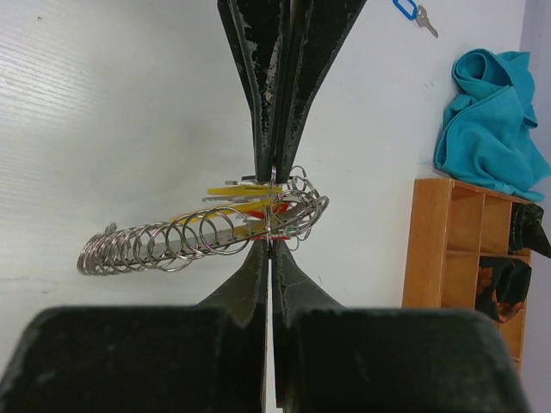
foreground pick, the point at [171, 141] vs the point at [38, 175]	point at [38, 175]
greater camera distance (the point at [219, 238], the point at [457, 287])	point at [457, 287]
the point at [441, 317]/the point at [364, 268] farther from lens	point at [364, 268]
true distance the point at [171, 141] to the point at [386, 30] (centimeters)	30
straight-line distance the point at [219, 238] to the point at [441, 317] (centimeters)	12
